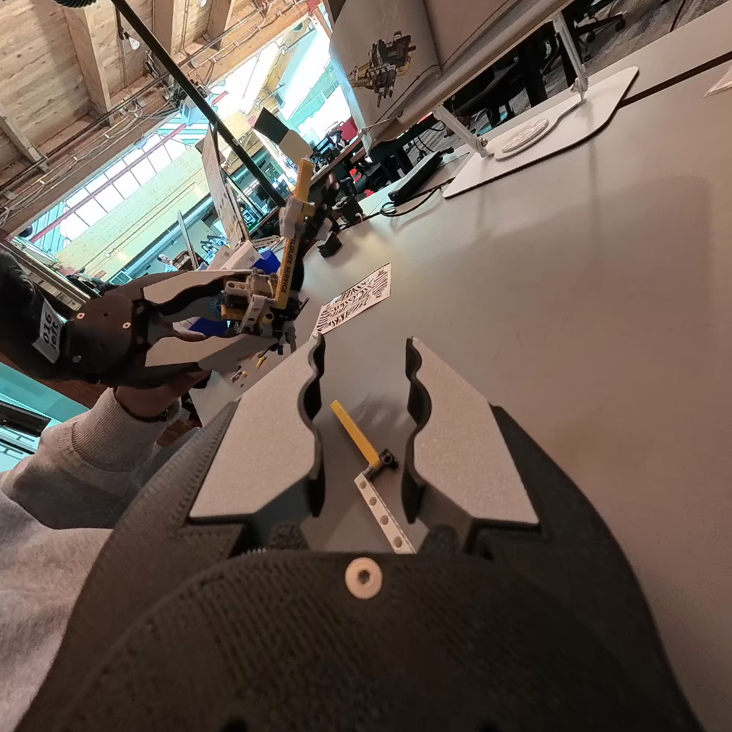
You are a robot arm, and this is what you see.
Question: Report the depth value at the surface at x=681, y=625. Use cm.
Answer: 9.9 centimeters

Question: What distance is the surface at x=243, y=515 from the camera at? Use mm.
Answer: 63 millimeters

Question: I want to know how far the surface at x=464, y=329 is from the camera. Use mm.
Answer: 262 millimeters

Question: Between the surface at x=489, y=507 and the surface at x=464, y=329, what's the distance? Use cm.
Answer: 21.5 centimeters

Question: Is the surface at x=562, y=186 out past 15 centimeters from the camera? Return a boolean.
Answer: true

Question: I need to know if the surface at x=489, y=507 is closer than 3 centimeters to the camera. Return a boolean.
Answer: false

